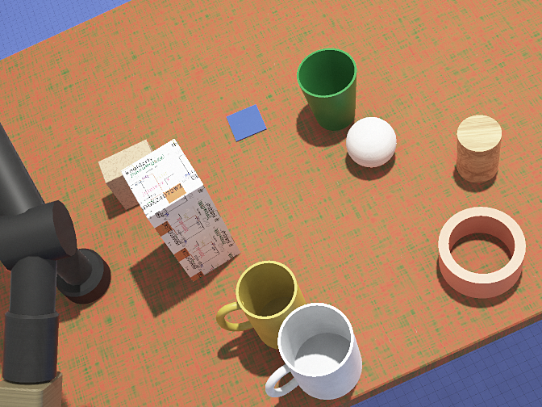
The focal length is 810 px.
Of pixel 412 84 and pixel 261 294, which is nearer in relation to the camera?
pixel 261 294

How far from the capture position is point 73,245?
75.2cm

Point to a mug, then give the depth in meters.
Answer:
(317,352), 0.987 meters

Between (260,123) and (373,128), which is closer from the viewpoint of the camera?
(373,128)

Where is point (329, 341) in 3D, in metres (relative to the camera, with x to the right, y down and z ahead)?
(0.072, 0.169, 0.991)

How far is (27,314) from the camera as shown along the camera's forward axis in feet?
2.376

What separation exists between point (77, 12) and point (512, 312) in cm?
201.2

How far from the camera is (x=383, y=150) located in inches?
41.28

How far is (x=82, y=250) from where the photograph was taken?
1.083 metres

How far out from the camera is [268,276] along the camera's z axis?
97.0 cm

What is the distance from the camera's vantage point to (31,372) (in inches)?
28.48

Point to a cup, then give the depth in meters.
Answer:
(328, 81), 1.129 meters

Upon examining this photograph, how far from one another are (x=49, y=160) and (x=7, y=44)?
1543 mm

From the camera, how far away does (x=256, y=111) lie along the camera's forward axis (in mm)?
1175

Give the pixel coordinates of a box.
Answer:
[181,210]

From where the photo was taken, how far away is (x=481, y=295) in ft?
3.198

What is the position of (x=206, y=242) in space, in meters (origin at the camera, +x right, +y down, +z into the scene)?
(-0.081, 0.049, 1.010)

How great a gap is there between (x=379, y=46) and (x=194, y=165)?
0.324 metres

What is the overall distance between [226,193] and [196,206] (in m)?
0.189

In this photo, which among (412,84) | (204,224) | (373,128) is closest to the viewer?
(204,224)
